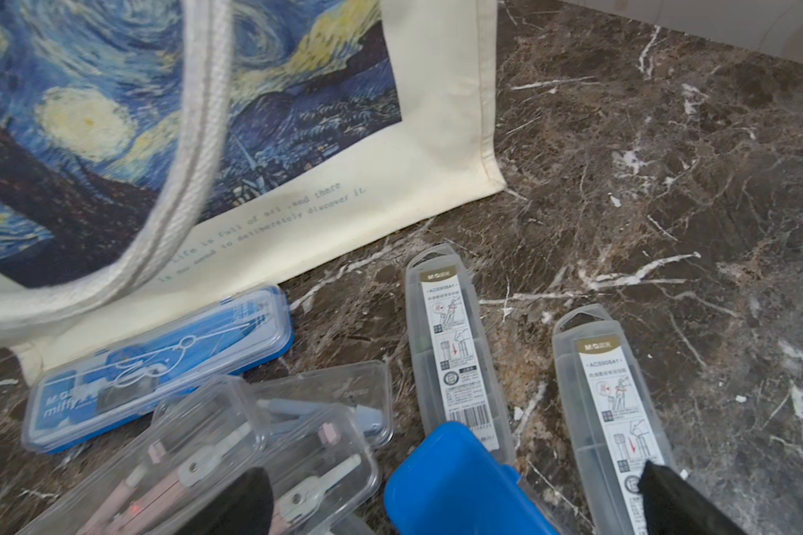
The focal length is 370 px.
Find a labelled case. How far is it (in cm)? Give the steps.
Pixel: (458, 387)
Endpoints: (413, 369), (489, 350)
Span in the image = √((489 - 413)² + (369 - 350)²) = 78 px
Real span ≈ 4.6 cm
Distance = focal length × real span / span in the image = 370 × 4.6 / 78 = 21.8 cm
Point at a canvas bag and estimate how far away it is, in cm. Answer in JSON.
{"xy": [355, 145], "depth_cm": 24.7}
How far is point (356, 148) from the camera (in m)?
0.248
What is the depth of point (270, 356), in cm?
23.8
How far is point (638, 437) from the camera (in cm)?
18.4
